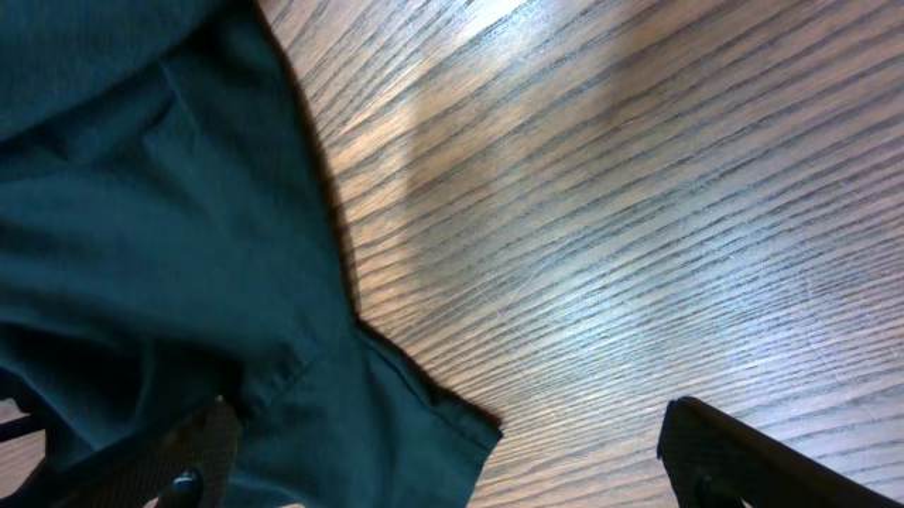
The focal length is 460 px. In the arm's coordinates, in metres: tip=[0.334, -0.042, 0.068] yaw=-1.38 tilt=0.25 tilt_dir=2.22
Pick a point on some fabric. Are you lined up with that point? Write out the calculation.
Fabric: pixel (174, 298)
Going straight down, the gripper lands at: (499, 243)
Offset right in the picture ≈ -0.138 m
Offset up in the picture ≈ -0.042 m
Picture right, in the arm's axes = (cos(yaw), sin(yaw)) = (cos(-1.38), sin(-1.38)) = (0.190, -0.982)
Picture up, in the arm's axes = (-sin(yaw), cos(yaw)) = (0.982, 0.190)
Move = offset right * picture right + offset up * picture up = -0.138 * (0.190, -0.982) + (-0.042) * (0.982, 0.190) = (-0.067, 0.128) m
Goal = tip + move = (0.334, -0.042) + (-0.067, 0.128) = (0.267, 0.086) m
Distance to move = sqrt((-0.067)^2 + 0.128^2) = 0.144 m
Lined up (within 0.02 m)? 0.144 >= 0.02, so no
